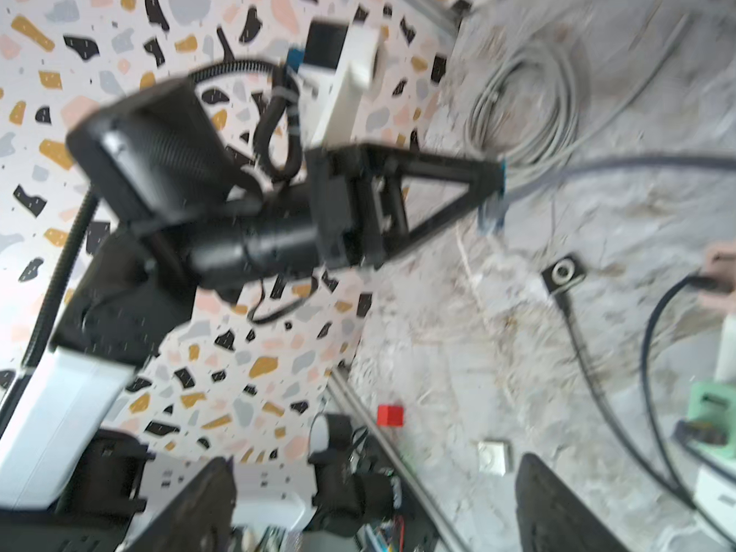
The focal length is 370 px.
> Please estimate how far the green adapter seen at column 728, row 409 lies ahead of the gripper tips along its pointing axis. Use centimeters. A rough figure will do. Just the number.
10
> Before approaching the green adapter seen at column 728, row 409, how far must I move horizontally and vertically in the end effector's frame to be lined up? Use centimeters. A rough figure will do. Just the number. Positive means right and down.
(+21, +8)
